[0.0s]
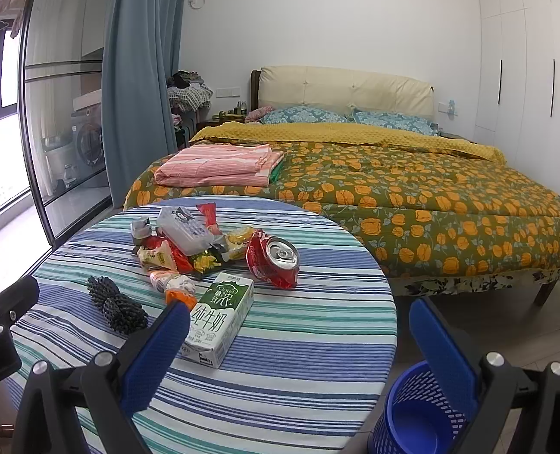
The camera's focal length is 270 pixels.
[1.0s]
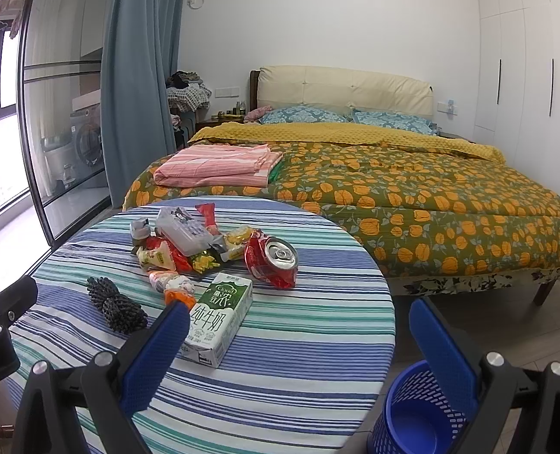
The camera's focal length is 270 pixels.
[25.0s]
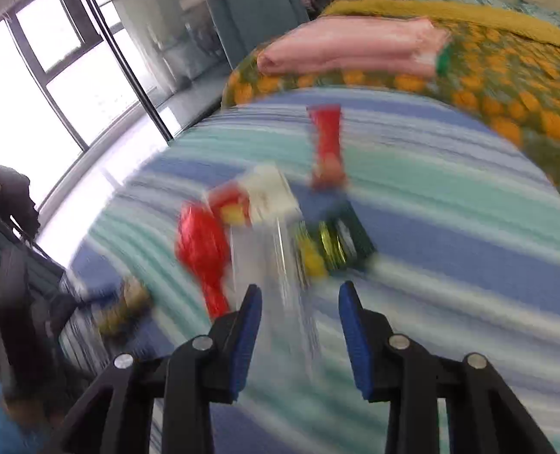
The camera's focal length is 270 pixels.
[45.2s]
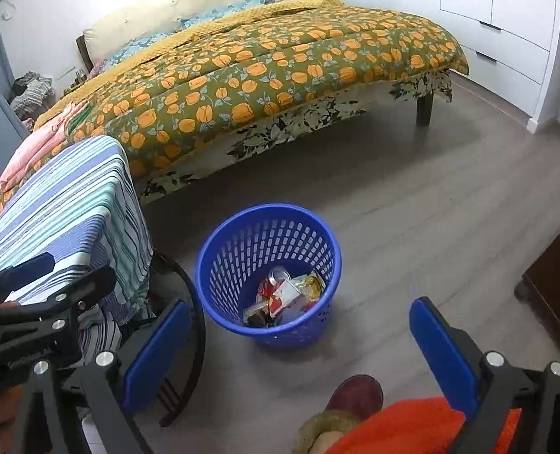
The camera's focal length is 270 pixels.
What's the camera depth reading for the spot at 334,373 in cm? About 52.6 cm.
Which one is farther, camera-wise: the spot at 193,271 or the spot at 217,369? The spot at 193,271, by depth.
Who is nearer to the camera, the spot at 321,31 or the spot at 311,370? The spot at 311,370 is closest.
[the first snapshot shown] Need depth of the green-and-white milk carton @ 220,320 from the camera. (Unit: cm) Estimated at 27.1 cm.
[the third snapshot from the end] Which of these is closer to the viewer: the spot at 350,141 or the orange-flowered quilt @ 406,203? Should be the orange-flowered quilt @ 406,203.
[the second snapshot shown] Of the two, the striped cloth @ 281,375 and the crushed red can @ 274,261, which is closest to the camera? The striped cloth is in front.
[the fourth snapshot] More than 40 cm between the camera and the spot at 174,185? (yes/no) Yes.
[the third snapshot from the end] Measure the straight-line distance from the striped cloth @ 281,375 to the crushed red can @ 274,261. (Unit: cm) Straight line: 15.0 cm.
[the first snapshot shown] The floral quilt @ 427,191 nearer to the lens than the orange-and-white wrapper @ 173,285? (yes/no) No.
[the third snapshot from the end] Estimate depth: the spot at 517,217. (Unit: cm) Somewhere near 59.9 cm.
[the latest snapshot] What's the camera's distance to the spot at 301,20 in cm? Its depth is about 80.7 cm.
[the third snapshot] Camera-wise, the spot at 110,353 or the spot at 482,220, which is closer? The spot at 482,220 is the nearer one.
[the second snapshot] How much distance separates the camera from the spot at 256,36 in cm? Around 208.6 cm.
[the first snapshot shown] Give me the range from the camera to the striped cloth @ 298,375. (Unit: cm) It's roughly 24.6 cm from the lens.
